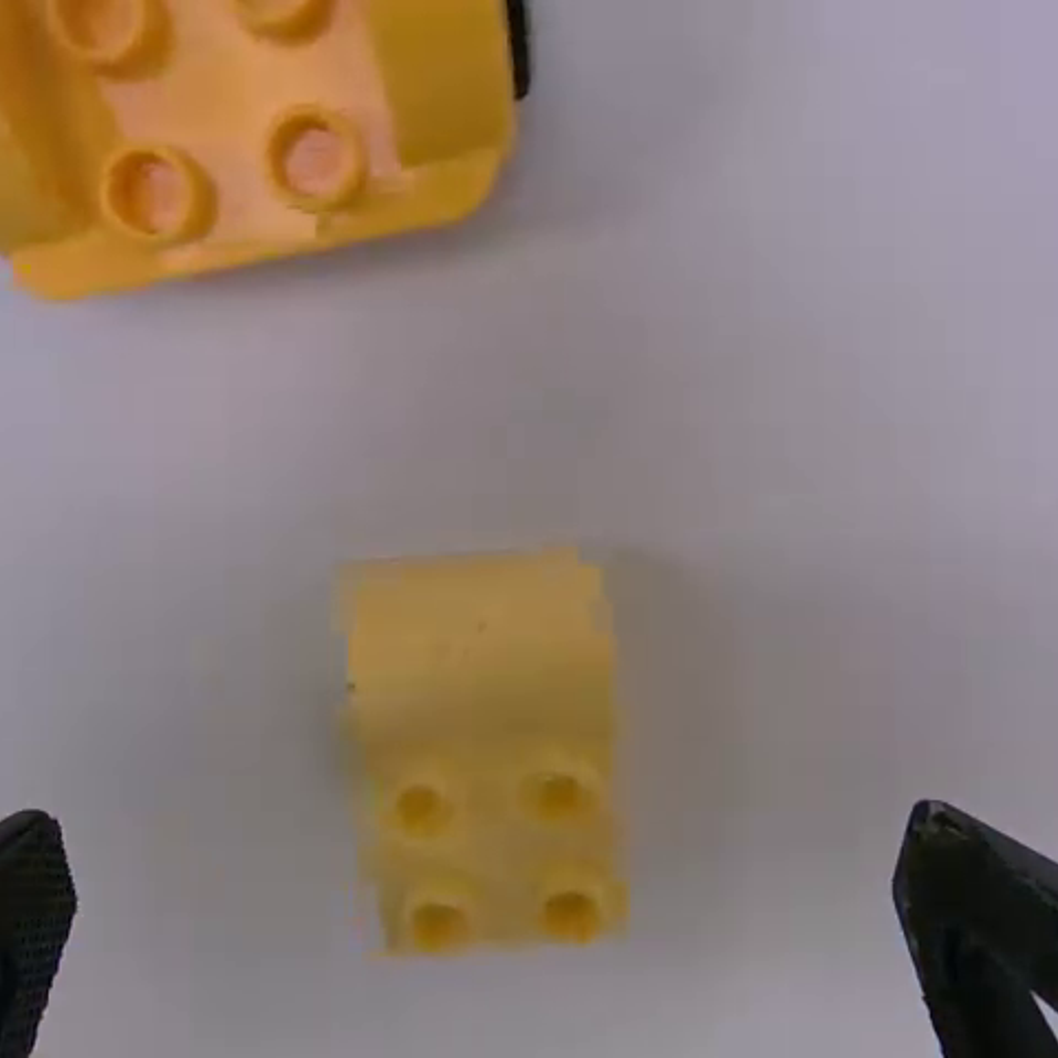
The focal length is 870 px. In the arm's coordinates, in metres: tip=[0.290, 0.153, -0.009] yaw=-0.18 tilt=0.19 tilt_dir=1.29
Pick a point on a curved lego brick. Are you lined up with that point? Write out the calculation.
Curved lego brick: pixel (483, 629)
Where the gripper would land: (479, 810)
Error right in the picture ≈ 0.001 m
Error up in the picture ≈ 0.023 m
Picture right, in the arm's axes = (cos(yaw), sin(yaw)) = (cos(-0.18), sin(-0.18)) = (0.984, -0.179)
Picture up, in the arm's axes = (-sin(yaw), cos(yaw)) = (0.179, 0.984)
Move = error right × picture right + error up × picture up = 0.001 × (0.984, -0.179) + 0.023 × (0.179, 0.984) = (0.005, 0.022) m
Target = tip + move = (0.290, 0.153) + (0.005, 0.022) = (0.295, 0.175) m
Length of the move = √(0.005² + 0.022²) = 0.023 m
Lined up (within 0.02 m)? 0.023 ≥ 0.02, so no
